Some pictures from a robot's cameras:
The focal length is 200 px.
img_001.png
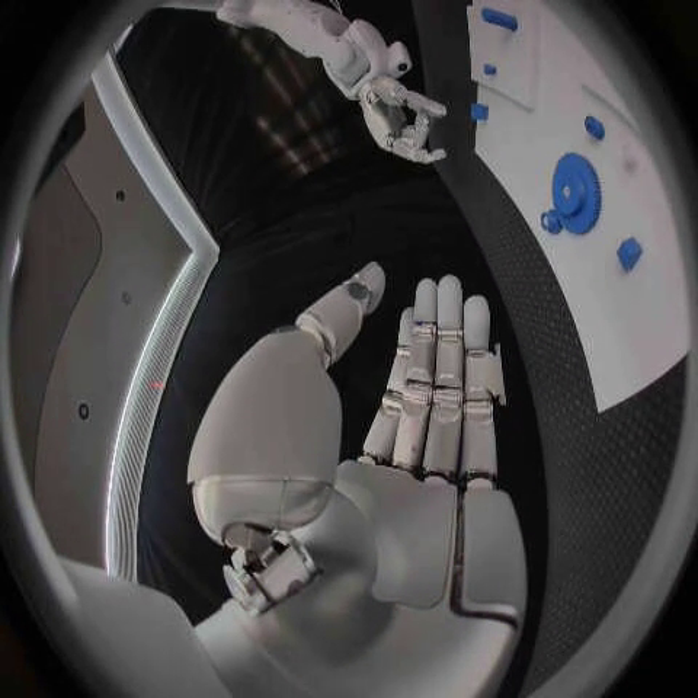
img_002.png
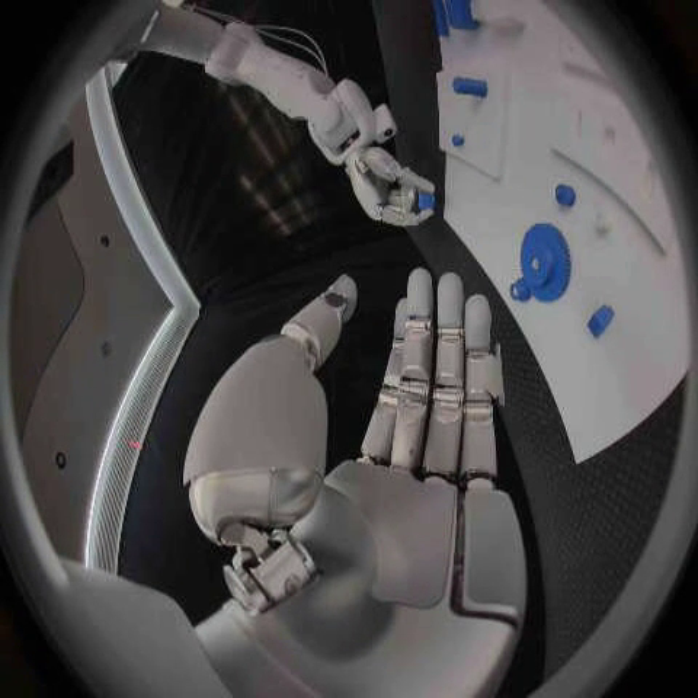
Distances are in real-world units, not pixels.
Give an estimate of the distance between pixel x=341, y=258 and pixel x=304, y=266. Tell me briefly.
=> Going straight from pixel x=341, y=258 to pixel x=304, y=266 covers 28.2 cm.
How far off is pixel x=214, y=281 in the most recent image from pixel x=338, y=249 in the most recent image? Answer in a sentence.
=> Measured in 3D, the distance from pixel x=338, y=249 in the most recent image to pixel x=214, y=281 in the most recent image is 115.9 cm.
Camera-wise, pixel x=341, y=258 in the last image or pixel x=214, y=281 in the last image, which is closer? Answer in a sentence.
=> Pixel x=341, y=258 in the last image and pixel x=214, y=281 in the last image differ in depth, and the closer of them is pixel x=341, y=258 in the last image.
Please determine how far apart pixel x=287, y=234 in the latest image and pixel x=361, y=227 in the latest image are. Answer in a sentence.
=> From pixel x=287, y=234 in the latest image to pixel x=361, y=227 in the latest image it is 52.3 cm.
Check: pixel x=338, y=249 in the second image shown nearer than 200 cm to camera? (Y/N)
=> Y
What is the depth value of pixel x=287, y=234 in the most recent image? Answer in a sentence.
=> The camera is separated from pixel x=287, y=234 in the most recent image by 127.4 cm.
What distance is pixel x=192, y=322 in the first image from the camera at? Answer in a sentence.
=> Measured from the camera, pixel x=192, y=322 in the first image is 125.6 cm away.
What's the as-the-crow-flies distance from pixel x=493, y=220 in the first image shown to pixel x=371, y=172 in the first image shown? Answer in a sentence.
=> From pixel x=493, y=220 in the first image shown to pixel x=371, y=172 in the first image shown it is 110.2 cm.
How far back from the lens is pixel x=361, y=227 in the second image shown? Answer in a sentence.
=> The camera is separated from pixel x=361, y=227 in the second image shown by 122.4 cm.
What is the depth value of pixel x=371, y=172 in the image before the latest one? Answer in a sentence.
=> From where the picture was taken, pixel x=371, y=172 in the image before the latest one is about 109.3 cm away.
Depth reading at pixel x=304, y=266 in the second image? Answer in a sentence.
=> The depth at pixel x=304, y=266 in the second image is 136.5 cm.
